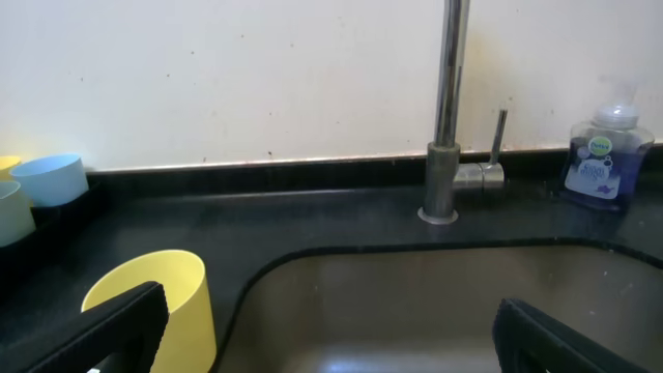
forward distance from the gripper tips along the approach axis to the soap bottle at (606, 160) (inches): 10
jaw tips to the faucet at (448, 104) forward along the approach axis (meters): 0.29
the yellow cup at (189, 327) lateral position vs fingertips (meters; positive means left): 0.10
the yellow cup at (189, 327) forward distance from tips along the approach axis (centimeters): 6
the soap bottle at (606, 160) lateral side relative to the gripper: right
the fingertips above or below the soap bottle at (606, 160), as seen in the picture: below
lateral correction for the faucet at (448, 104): right
